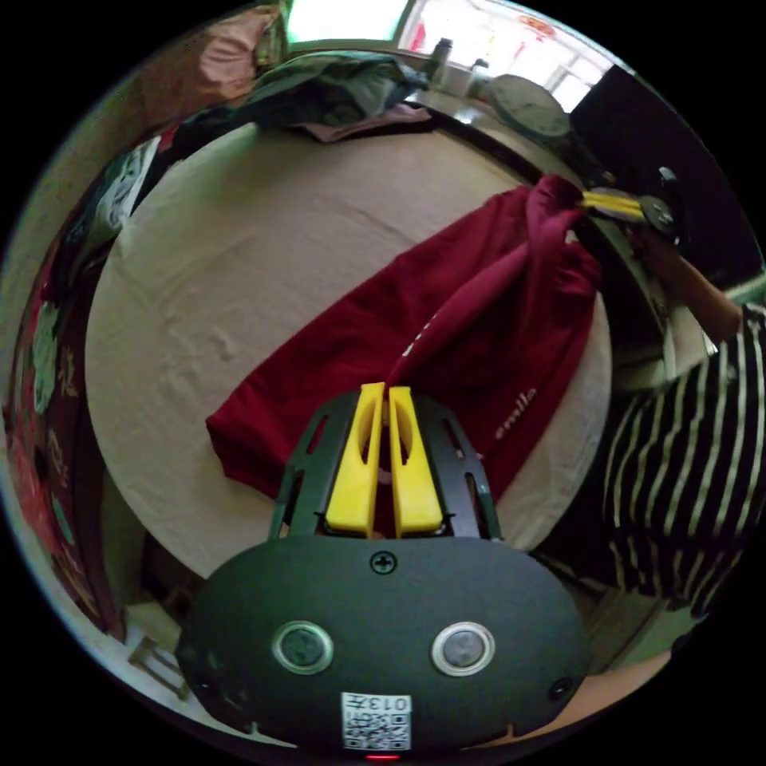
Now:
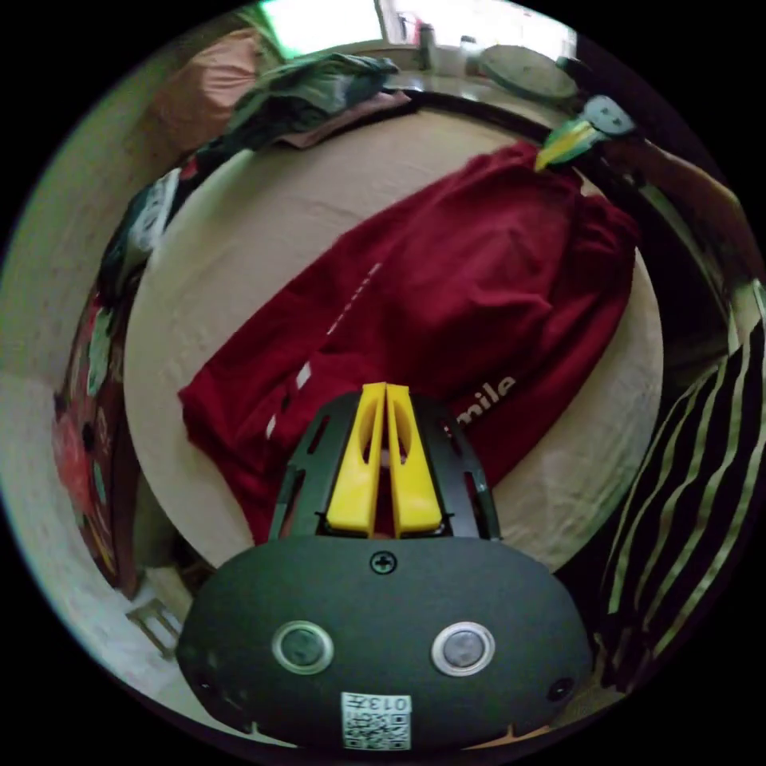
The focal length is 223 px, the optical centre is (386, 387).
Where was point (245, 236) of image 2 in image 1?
[268, 229]
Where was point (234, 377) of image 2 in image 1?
[289, 392]
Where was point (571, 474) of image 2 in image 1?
[555, 446]
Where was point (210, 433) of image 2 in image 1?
[262, 458]
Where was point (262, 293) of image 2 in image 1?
[308, 299]
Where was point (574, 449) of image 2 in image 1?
[556, 429]
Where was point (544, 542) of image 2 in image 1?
[545, 495]
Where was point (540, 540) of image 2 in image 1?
[542, 495]
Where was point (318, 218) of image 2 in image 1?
[359, 228]
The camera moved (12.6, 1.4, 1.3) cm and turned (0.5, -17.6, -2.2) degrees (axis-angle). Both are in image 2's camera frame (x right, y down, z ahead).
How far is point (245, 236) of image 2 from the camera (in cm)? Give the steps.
Same point in image 1: (268, 229)
Lens distortion: too large to triangulate
Depth ~ 22.6 cm
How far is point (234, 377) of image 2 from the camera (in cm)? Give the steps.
Same point in image 1: (289, 392)
Lens distortion: too large to triangulate
Depth ~ 19.4 cm
